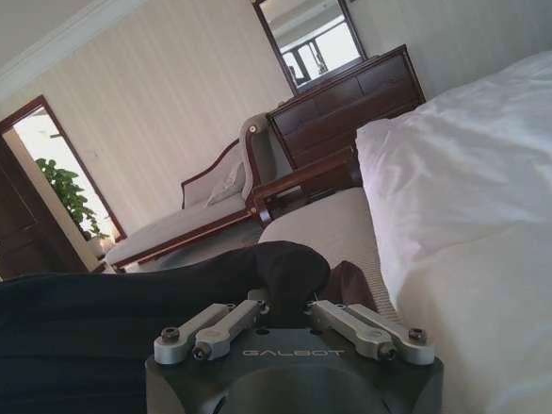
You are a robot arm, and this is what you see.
### What distance separates the surface at (140,90) from the camera (feet)?
Approximately 11.7 ft

### What distance separates the surface at (449,194) from the camera (feet)?
Approximately 1.8 ft

### What distance separates the surface at (184,36) from the camera (feet)?
Approximately 11.0 ft

